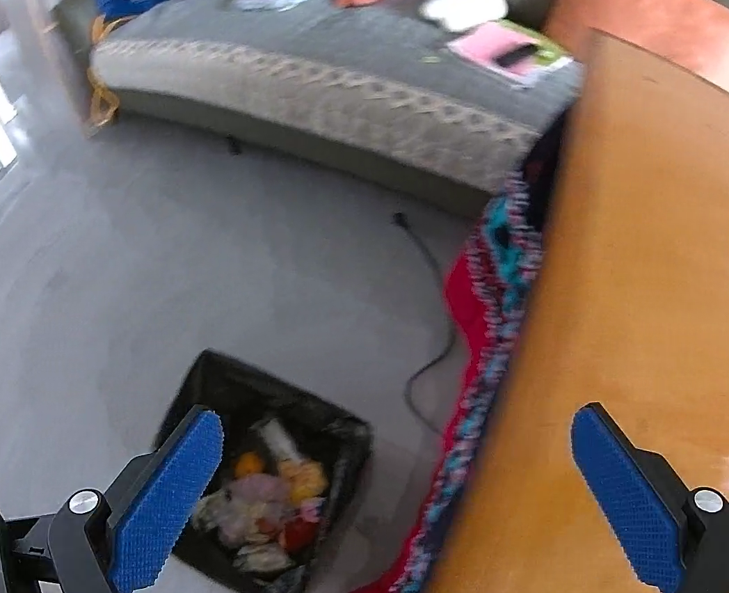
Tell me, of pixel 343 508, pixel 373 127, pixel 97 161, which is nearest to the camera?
pixel 343 508

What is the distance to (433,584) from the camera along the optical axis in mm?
155

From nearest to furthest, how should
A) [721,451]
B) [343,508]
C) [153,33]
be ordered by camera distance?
[721,451] → [343,508] → [153,33]

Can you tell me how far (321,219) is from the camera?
3.712 ft

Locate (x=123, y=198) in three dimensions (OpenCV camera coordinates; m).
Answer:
(-0.789, -0.316, 1.216)

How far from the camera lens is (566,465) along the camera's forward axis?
6.70 inches

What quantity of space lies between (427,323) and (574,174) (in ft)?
2.373

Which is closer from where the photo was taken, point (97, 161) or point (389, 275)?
point (389, 275)

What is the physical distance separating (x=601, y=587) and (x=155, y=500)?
0.604ft

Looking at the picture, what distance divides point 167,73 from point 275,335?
2.487 ft

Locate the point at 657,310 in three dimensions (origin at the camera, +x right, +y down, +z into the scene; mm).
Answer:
(171, 8, 209)

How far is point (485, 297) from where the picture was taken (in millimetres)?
700

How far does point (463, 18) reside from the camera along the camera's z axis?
0.843m

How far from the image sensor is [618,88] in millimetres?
330

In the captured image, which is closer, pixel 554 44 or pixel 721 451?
pixel 721 451

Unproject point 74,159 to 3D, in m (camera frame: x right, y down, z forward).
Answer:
(-1.156, -0.534, 1.349)

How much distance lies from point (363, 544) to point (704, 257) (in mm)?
754

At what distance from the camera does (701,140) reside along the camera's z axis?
0.298 meters

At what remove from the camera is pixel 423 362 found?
3.030ft

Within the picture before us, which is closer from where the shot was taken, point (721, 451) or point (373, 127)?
point (721, 451)

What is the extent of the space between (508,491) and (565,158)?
23.8 cm

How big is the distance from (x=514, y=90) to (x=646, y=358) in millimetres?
711

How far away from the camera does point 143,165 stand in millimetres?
1287
